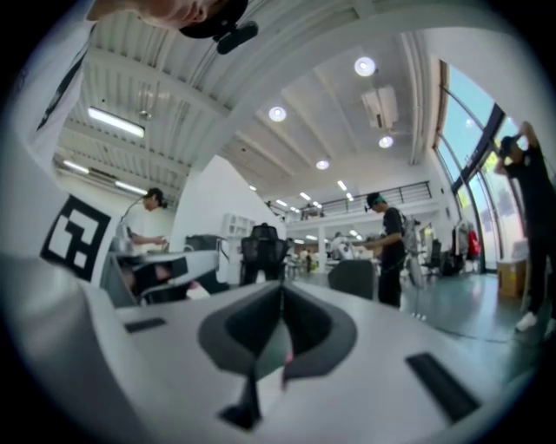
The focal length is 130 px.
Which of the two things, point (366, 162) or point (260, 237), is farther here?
point (366, 162)

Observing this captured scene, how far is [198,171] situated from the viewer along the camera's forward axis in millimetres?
2535

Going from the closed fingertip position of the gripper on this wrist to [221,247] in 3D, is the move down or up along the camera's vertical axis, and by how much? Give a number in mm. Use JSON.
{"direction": "down", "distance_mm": 461}

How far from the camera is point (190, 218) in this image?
2.499 metres

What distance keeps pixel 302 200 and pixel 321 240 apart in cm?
291.7

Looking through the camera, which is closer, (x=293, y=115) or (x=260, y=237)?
(x=260, y=237)

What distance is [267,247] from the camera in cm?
140.0

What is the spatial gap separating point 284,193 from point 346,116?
5.393 m

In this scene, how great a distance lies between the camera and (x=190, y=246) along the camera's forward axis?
207.1cm

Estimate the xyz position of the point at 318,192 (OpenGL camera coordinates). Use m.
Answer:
(2.069, 1.431, -7.347)

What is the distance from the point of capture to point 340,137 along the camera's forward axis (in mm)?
5243

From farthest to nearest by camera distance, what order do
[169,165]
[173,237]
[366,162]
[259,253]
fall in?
1. [366,162]
2. [169,165]
3. [173,237]
4. [259,253]

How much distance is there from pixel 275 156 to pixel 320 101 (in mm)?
3700

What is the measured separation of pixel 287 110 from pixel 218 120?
4339mm

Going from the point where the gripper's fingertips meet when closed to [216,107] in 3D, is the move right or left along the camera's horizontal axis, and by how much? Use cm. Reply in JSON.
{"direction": "left", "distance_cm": 85.8}

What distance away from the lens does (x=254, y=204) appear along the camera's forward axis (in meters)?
4.565

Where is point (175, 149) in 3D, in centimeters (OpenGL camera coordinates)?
(-236.1, 149.2, -217.2)

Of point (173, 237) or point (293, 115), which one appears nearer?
point (173, 237)

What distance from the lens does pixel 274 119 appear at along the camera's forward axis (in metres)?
3.660

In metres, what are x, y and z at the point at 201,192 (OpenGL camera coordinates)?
(-1.998, 0.602, -2.848)

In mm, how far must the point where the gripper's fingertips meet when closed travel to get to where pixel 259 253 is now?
1347

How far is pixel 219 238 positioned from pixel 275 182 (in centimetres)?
739.4

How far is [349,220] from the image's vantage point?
5.653 meters

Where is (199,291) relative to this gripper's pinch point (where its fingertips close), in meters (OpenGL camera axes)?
(-0.656, -0.540, -0.740)

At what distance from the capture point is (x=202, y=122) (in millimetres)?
1656

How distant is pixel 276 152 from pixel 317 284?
253.91 inches

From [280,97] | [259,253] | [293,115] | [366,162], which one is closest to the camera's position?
[259,253]
